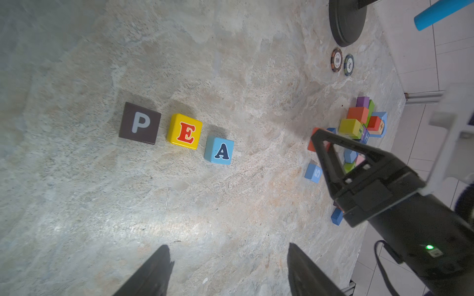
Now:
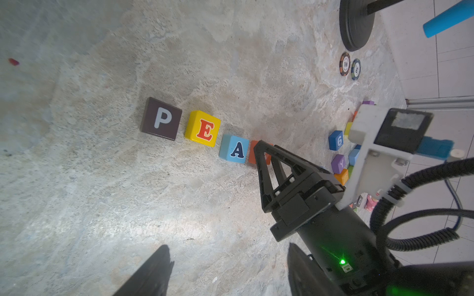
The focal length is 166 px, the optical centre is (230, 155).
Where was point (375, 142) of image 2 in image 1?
moved
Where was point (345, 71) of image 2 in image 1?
[337, 67]
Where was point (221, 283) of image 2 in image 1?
[211, 283]
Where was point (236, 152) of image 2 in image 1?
[220, 154]
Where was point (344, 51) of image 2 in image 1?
[336, 47]
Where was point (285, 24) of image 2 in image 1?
[270, 21]
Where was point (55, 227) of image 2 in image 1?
[35, 233]
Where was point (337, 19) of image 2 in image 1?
[326, 14]
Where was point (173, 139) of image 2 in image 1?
[153, 143]
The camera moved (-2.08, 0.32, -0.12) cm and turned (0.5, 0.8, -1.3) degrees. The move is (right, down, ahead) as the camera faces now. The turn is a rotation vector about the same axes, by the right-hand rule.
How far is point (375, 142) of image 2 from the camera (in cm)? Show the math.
In image 1: it moved, so can't triangulate
Depth ≈ 13.3 cm
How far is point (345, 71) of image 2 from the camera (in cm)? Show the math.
In image 1: (337, 67)
Lens distortion: small, but non-square pixels can throw off triangulation
Depth ≈ 33.5 cm
